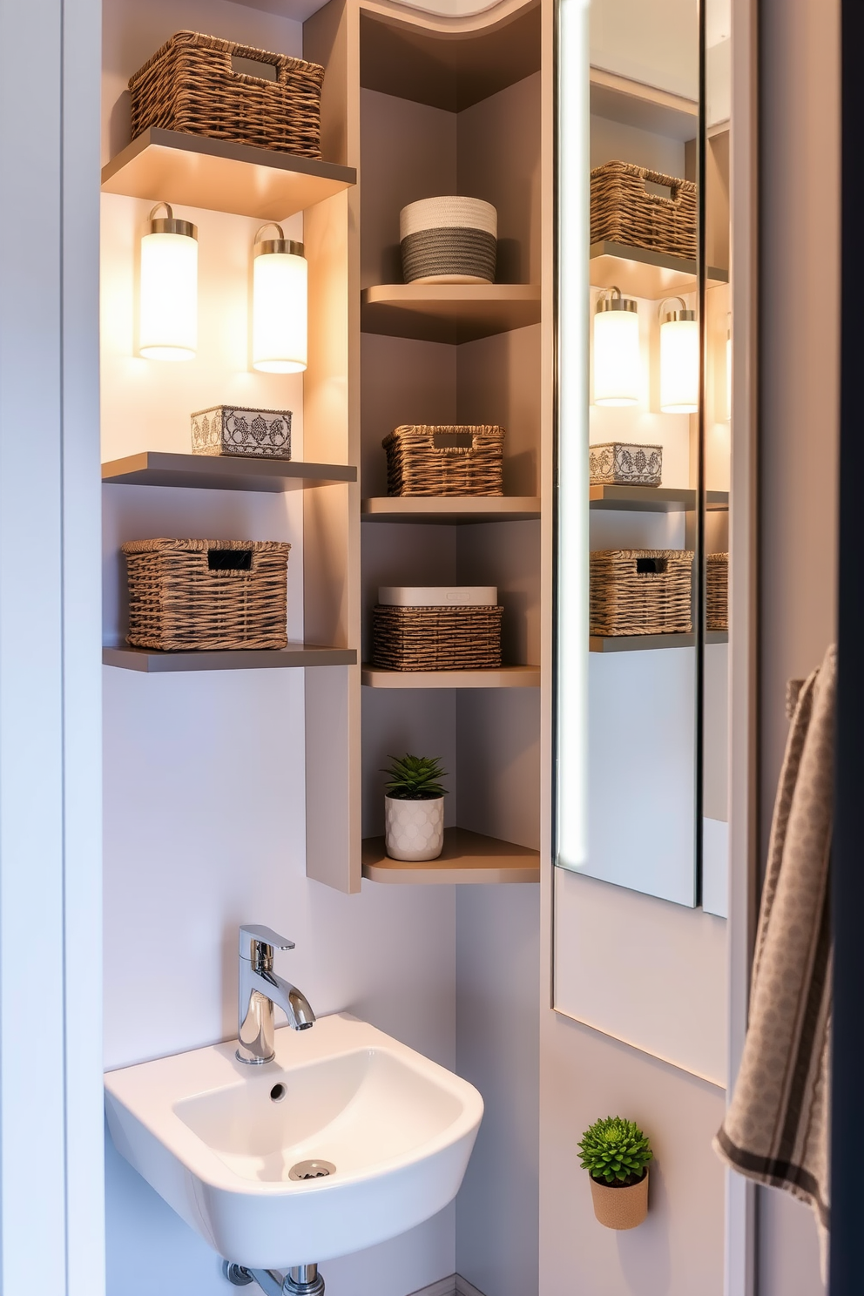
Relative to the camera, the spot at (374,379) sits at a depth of 7.4 feet.
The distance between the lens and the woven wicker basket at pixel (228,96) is 6.3 feet.
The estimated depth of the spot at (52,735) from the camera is 4.5 feet.
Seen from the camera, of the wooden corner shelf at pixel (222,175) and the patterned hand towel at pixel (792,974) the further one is the wooden corner shelf.
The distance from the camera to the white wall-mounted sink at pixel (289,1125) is 6.8 feet.
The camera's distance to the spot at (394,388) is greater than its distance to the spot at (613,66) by 1.1 feet.
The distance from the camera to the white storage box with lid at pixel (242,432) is 6.4 feet.
